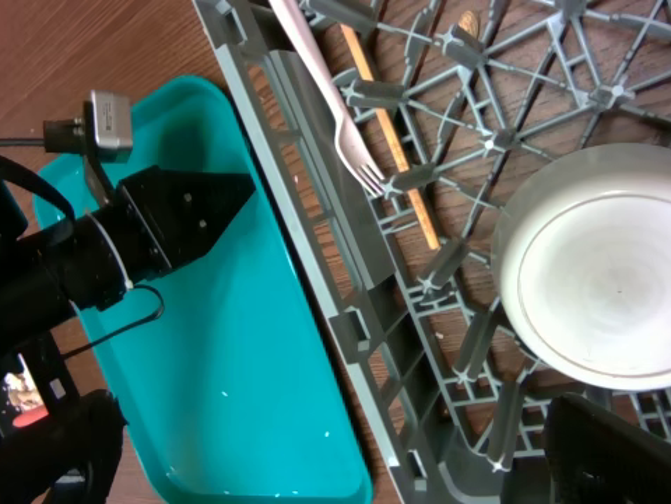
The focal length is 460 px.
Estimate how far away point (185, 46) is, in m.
0.378
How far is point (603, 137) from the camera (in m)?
0.256
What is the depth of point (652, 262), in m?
0.183
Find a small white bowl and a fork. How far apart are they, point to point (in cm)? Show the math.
Small white bowl: pixel (631, 258), depth ~ 18.6 cm
Fork: pixel (354, 153), depth ~ 30.3 cm
Difference in the image plane ~ 12.8 cm
Depth difference = 30.3 - 18.6 = 11.7 cm
Distance = sqrt(difference in the image plane**2 + depth difference**2) = sqrt(12.8**2 + 11.7**2) = 17.3 cm
